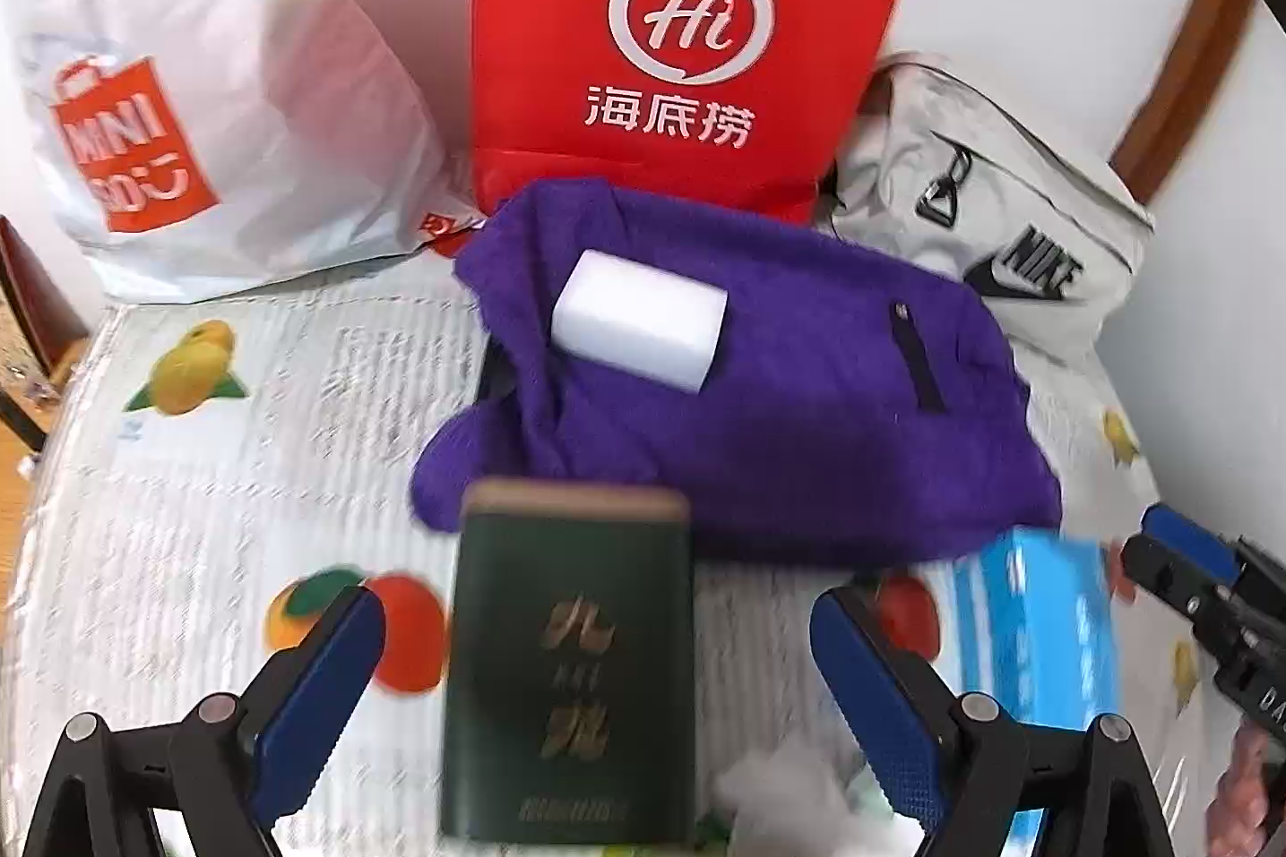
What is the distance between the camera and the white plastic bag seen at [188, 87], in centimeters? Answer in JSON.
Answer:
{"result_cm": 14.0}
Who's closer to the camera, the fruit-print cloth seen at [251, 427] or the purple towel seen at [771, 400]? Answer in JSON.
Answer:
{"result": "fruit-print cloth"}
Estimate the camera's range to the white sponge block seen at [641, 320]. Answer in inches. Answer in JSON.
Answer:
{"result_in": 10.3}
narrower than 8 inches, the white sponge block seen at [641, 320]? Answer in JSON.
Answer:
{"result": true}
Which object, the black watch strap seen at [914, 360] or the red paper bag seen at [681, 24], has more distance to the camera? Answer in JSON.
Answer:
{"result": "black watch strap"}
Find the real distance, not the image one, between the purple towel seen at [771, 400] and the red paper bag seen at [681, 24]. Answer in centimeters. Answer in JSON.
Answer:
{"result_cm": 21.1}
